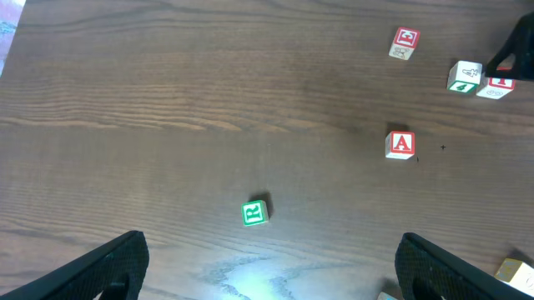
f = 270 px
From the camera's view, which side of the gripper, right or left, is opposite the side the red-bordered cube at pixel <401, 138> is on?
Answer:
left
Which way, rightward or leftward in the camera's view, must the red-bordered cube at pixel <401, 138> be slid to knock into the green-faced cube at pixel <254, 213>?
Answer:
leftward
